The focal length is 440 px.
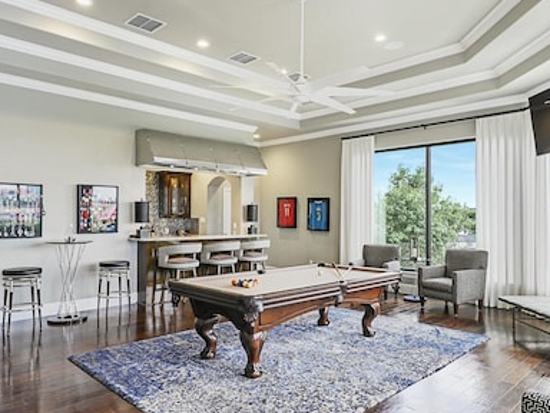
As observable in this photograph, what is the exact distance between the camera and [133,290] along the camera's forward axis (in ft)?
23.9

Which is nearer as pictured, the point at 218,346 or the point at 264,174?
the point at 218,346

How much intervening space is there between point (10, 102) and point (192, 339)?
398cm

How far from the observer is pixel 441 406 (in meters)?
3.28

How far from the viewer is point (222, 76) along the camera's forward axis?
21.0ft

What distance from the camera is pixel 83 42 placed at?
16.6 feet

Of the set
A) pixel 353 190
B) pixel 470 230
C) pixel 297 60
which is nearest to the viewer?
pixel 297 60

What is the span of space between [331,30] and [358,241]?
4334mm

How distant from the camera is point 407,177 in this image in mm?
8002

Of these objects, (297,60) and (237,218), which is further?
(237,218)

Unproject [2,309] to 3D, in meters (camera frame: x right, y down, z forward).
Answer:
(-3.56, 1.34, 5.79)

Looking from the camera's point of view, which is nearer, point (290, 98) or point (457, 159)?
point (290, 98)

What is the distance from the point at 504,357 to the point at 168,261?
478cm

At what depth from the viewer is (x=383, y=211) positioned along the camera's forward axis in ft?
27.4

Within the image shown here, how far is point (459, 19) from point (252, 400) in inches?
175

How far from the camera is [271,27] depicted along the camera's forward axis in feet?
16.4

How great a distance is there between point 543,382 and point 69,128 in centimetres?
679

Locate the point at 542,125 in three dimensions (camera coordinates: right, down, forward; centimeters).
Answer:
(320, -97, 515)

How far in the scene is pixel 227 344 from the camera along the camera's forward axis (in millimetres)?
4739

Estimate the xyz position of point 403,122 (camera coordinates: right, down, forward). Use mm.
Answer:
(2312, -1504, 7807)

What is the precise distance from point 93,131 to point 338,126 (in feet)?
14.6

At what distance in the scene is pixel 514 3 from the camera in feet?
14.3

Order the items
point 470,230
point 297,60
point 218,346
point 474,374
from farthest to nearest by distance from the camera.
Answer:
point 470,230 > point 297,60 > point 218,346 > point 474,374
